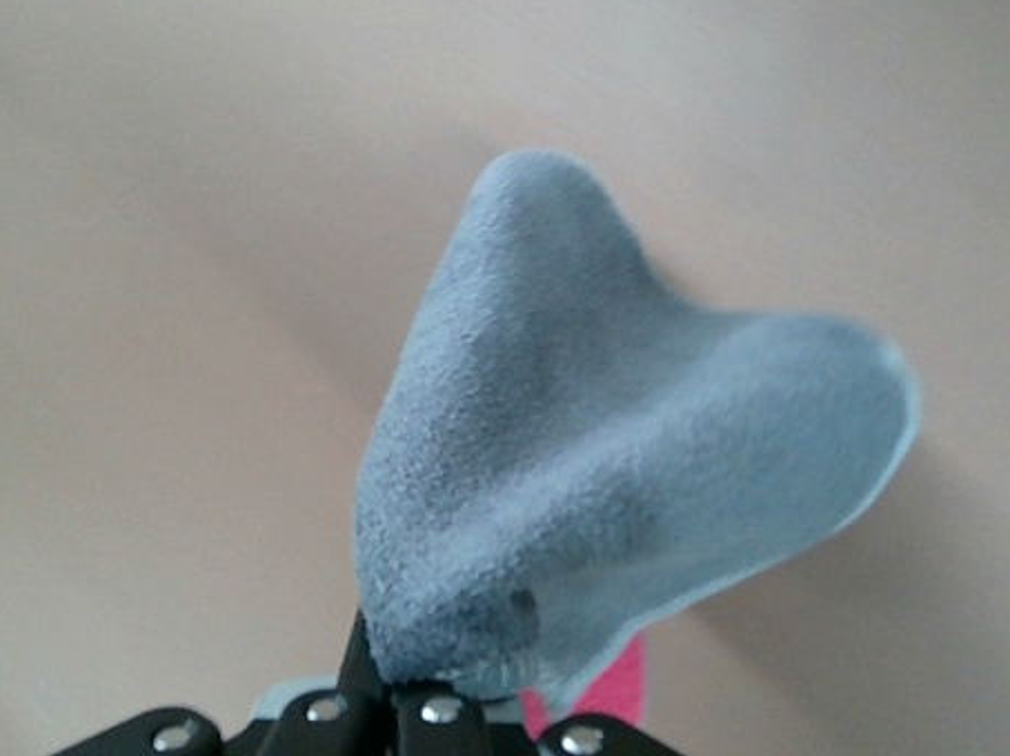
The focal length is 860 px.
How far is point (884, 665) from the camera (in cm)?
37.6
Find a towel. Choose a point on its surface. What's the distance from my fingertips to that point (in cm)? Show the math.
Where the fingertips would meet: pixel (409, 645), depth ≈ 16.4 cm
Towel: pixel (601, 450), depth ≈ 16.2 cm
Forward = object depth − fingertip depth = 16.2 − 16.4 = -0.2 cm
Right of the fingertips ≈ 3.6 cm
Down from the fingertips ≈ -3.8 cm
Straight-line distance = √(forward² + right² + down²) = √((-0.2)² + 3.6² + (-3.8)²) = 5.2 cm
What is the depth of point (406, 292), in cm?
45.8
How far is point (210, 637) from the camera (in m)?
0.507
